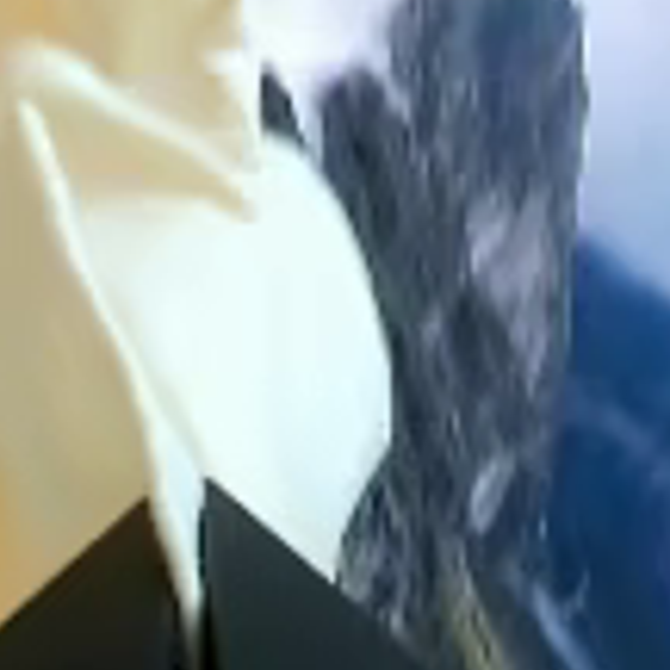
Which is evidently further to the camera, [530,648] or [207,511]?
[530,648]

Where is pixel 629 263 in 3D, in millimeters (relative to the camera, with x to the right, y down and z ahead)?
(156, -38, 790)

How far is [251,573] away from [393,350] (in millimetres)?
618

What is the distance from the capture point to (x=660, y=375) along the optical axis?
2.521ft

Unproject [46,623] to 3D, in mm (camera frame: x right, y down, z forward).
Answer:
(-25, 25, 122)

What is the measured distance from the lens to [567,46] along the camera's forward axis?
83.1cm

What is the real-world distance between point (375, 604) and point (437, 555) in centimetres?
4.2

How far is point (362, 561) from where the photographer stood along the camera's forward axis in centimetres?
70.6

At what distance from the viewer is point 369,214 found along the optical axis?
0.775m

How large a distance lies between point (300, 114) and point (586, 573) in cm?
28.4

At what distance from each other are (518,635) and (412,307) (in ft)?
0.583

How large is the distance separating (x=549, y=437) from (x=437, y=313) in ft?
0.283

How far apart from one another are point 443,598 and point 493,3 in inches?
13.57

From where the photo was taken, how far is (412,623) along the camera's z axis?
697 millimetres

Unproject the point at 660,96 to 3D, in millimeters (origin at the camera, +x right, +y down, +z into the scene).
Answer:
(180, -134, 830)

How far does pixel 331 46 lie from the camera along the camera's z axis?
80.0cm

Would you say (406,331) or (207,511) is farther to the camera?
(406,331)

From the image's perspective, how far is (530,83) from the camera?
0.820 meters

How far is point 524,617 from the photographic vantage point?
709 mm

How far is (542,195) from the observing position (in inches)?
31.45

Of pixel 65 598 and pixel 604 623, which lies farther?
pixel 604 623
